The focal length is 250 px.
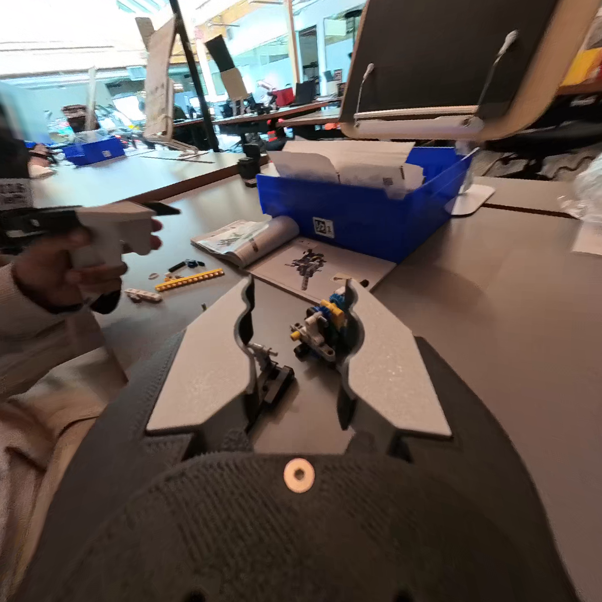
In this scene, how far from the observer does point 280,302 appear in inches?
12.72

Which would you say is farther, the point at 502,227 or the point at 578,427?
the point at 502,227

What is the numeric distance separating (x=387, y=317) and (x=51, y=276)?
34.4 cm

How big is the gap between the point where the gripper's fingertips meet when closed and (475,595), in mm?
132

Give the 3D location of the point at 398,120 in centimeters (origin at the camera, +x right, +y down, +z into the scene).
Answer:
(16.4, -30.2, 42.3)

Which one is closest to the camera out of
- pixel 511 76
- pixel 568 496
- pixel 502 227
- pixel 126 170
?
pixel 568 496

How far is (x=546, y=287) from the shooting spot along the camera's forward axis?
11.04 inches

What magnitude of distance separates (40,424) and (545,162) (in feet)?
9.484

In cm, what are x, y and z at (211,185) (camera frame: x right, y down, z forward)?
(-30.1, -38.9, 85.2)

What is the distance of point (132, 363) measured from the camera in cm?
27.5

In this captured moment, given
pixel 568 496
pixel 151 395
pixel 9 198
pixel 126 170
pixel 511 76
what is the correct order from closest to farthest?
pixel 151 395, pixel 568 496, pixel 9 198, pixel 511 76, pixel 126 170

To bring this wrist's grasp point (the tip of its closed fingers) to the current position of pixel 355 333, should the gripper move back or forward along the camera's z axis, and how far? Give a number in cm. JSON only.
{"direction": "back", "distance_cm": 5.0}

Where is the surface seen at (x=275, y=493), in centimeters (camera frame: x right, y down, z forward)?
(-0.5, 3.6, 4.7)

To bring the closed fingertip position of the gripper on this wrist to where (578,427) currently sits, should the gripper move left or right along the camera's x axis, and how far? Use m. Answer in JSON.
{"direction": "right", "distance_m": 0.191}

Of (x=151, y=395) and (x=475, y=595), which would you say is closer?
(x=475, y=595)

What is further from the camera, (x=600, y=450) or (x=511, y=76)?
(x=511, y=76)

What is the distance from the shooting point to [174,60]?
14.878 feet

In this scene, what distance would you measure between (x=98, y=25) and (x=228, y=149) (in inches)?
102.12

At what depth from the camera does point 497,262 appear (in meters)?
0.326

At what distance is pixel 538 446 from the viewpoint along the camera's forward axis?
0.169 metres

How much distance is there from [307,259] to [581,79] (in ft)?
5.256

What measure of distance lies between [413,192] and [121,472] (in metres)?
0.317

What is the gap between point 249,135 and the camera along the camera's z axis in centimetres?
342.1

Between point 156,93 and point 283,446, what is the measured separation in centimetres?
157.3

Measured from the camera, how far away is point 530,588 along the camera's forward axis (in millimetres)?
38

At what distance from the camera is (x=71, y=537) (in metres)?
0.045

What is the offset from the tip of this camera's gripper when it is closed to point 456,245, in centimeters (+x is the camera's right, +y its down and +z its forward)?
(22.8, -6.6, 21.8)
